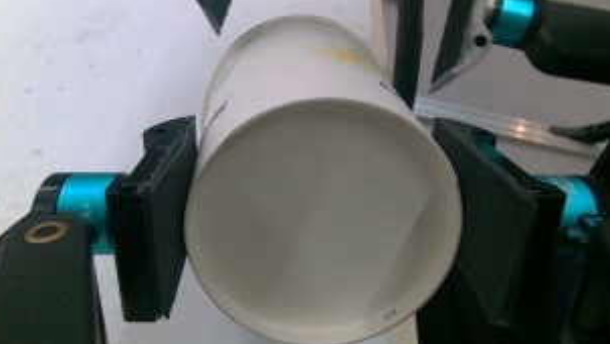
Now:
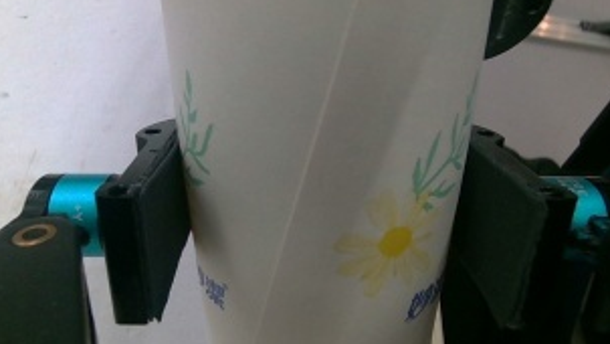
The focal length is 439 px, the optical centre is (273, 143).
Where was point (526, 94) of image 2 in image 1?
hidden
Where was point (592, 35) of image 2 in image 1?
[562, 139]
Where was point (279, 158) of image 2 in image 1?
[303, 186]
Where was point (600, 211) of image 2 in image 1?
on the gripper
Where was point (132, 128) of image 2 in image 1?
hidden
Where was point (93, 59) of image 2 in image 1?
[119, 127]
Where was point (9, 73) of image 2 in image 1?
[44, 134]
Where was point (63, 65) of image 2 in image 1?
[92, 131]
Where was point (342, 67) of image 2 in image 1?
[348, 127]
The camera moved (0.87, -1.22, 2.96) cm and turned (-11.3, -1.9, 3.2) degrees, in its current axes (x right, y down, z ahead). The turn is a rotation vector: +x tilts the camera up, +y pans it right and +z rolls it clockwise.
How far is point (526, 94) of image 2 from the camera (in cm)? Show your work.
Match in image 1: hidden, so can't triangulate
Depth ≈ 101.8 cm
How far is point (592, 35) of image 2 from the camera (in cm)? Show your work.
Match in image 1: (562, 139)
Lens distortion: small
With the camera's turn undone = (562, 139) rotated by (11.3, 1.9, -3.2) degrees = (588, 32)
Shift in x = 588 - 592 = -4 px, too small to triangulate
Depth ≈ 112.2 cm
